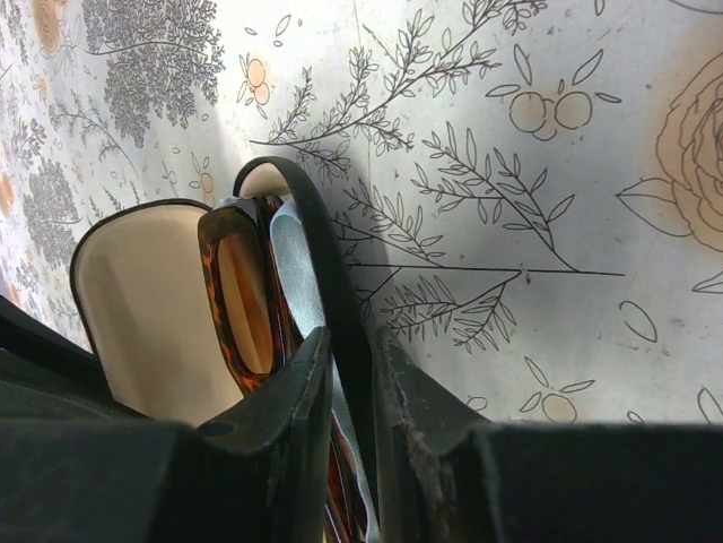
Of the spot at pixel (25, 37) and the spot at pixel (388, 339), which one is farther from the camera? the spot at pixel (25, 37)
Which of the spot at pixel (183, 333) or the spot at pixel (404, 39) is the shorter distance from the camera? the spot at pixel (404, 39)
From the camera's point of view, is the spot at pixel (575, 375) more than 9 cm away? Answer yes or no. yes
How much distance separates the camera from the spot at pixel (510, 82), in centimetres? approx. 11.7 cm
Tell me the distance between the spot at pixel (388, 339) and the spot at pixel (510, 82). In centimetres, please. approx. 7.1 cm
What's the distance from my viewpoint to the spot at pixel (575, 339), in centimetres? approx. 12.2 cm
